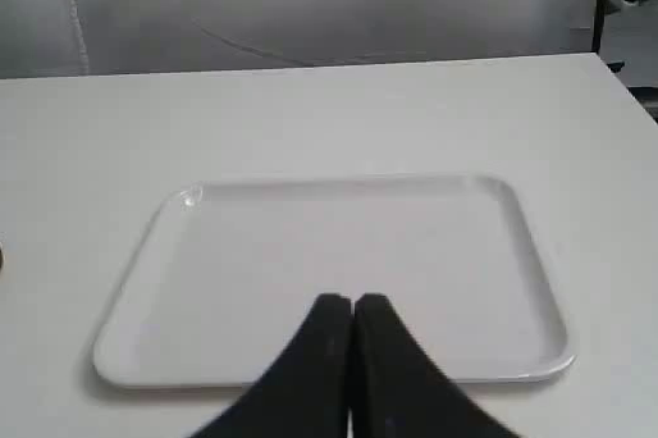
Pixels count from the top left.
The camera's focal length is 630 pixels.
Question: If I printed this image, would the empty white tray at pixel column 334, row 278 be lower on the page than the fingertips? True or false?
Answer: False.

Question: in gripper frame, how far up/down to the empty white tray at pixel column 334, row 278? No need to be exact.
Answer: The up/down offset of the empty white tray at pixel column 334, row 278 from the tool axis, in the gripper's frame, is 12 cm down.

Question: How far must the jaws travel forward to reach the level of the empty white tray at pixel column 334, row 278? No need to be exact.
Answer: The forward distance from the fingertips along the tool axis to the empty white tray at pixel column 334, row 278 is 26 cm.

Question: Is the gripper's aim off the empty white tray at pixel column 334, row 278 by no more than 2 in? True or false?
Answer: False

